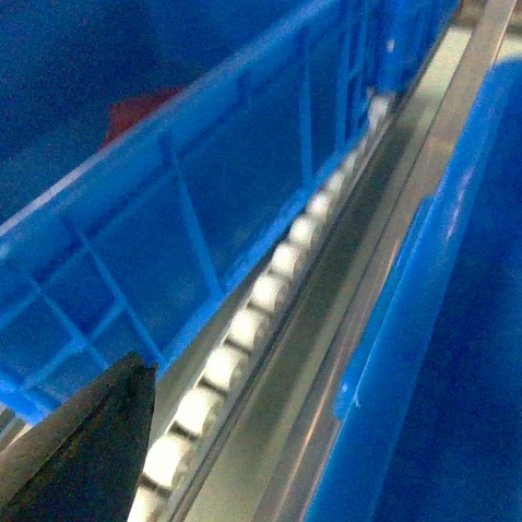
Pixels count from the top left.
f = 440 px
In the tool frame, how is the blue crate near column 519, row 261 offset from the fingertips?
Right: 159mm, down: 91mm, forward: 211mm.
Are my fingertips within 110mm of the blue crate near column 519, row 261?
Nope.
